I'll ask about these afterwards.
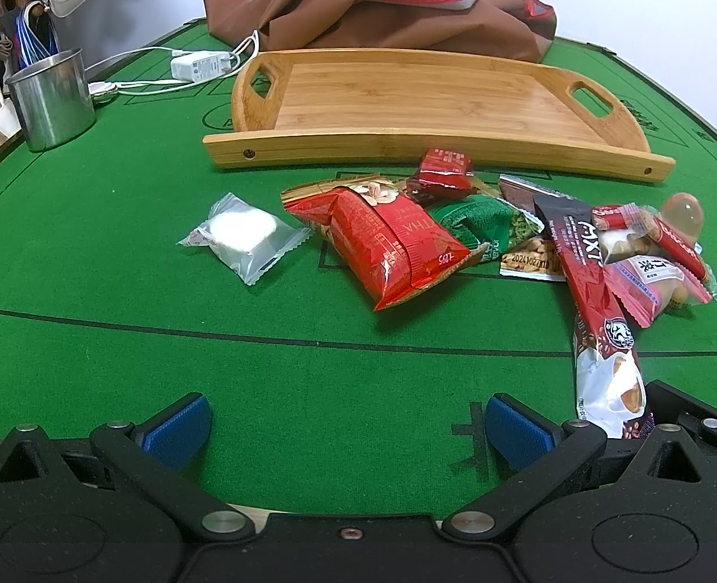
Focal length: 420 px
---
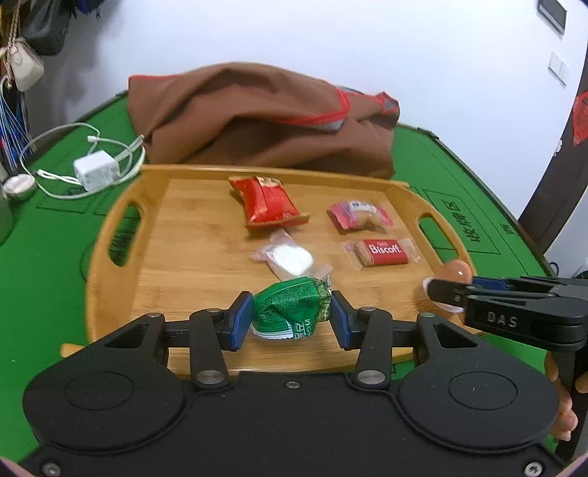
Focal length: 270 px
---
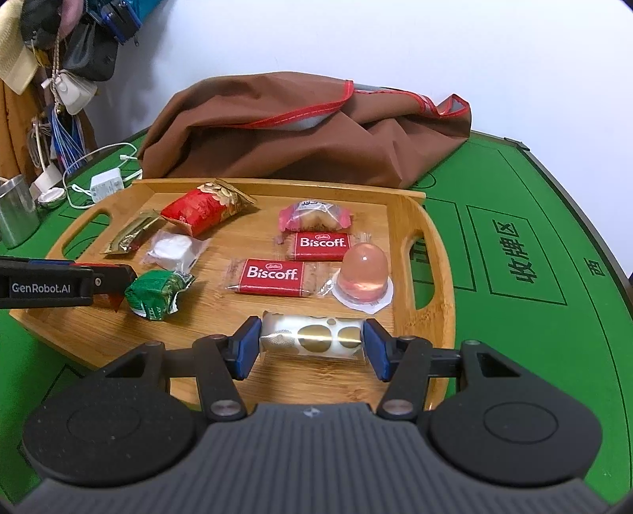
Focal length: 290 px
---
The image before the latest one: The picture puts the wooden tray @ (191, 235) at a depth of 252mm.
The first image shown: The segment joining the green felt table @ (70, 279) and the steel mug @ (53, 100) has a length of 257mm.
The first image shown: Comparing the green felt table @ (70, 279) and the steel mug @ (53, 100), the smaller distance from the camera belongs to the green felt table.
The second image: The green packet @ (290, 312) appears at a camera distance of 144mm.
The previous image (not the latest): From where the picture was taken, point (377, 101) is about 469mm away.
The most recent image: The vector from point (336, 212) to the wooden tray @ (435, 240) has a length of 93mm.
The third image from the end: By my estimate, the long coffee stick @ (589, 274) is 183mm from the camera.
